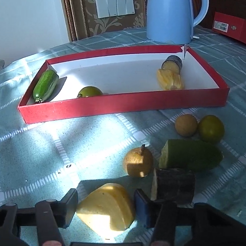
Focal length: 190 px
the brown pear seen at (138, 161) broader than 80mm
No
Find the depth of the brown pear seen at (138, 161). Answer in millimeters.
171mm.
How far back from the lens is the yellow wedge seen at (109, 209)? Answer in millimeters.
Approximately 132mm.
